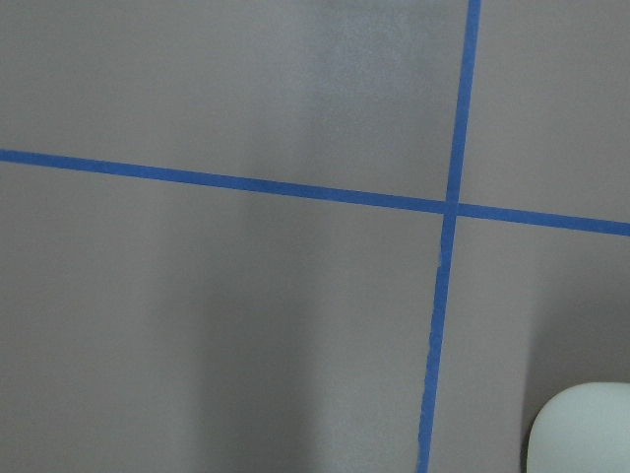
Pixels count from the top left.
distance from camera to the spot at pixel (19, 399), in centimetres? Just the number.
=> 36.0
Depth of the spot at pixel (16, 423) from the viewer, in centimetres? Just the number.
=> 35.9
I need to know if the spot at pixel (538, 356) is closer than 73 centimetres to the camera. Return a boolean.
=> true
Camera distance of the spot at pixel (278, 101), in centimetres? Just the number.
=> 36.6
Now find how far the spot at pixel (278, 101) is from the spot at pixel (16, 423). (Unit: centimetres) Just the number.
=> 33.0
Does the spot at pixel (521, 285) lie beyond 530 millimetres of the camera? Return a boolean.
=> false
